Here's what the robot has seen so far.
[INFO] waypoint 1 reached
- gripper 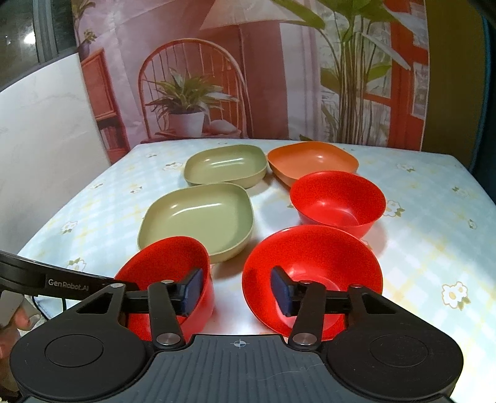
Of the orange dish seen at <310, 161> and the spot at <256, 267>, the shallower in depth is the spot at <256, 267>.
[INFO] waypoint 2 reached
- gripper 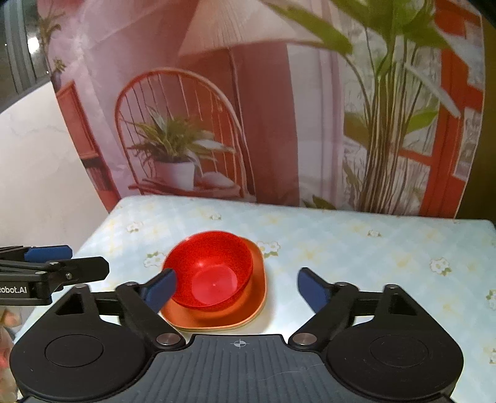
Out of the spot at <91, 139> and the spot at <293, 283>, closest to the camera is the spot at <293, 283>.
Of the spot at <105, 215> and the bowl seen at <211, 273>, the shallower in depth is the bowl seen at <211, 273>.
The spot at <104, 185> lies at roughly 80.2 centimetres from the camera.
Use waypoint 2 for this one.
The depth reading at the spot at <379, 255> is 32.0 centimetres.
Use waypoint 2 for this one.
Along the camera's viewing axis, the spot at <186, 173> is 59.7 centimetres out.
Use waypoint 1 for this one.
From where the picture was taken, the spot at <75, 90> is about 78.5 centimetres away.
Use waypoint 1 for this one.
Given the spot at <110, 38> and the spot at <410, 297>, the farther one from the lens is the spot at <110, 38>.
